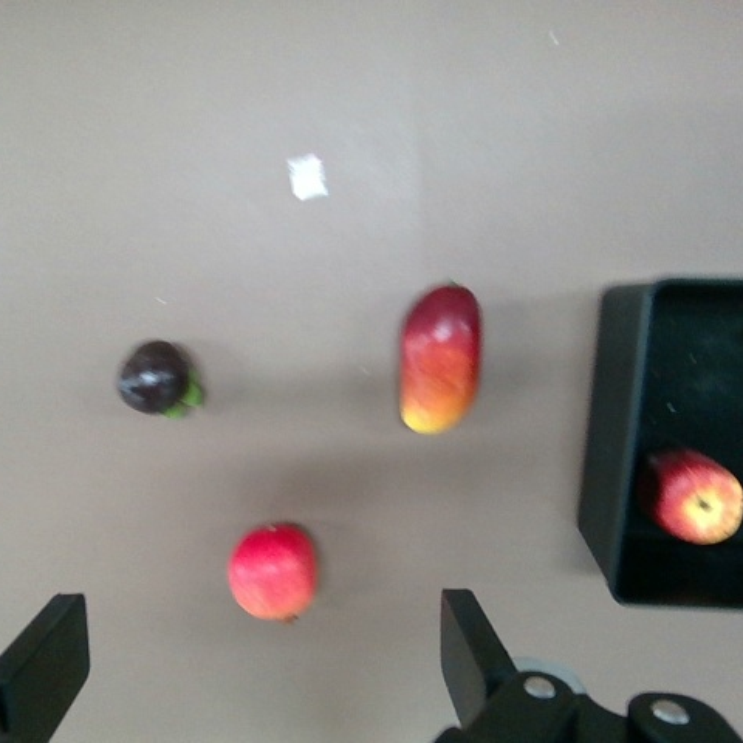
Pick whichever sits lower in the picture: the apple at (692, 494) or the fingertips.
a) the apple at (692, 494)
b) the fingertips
b
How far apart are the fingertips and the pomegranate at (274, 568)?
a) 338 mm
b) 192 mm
a
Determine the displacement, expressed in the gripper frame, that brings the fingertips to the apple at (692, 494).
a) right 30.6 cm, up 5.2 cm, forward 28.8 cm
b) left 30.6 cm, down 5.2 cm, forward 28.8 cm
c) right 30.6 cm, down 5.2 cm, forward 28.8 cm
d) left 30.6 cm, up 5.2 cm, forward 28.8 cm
c
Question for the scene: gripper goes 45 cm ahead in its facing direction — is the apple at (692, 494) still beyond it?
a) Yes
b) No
b
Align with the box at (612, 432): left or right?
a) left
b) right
b
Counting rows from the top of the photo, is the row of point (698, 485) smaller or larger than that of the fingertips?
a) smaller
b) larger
a
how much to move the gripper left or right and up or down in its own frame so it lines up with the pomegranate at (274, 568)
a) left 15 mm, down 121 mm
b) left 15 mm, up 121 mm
a
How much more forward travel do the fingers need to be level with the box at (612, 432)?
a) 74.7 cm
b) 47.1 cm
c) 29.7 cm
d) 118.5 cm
c
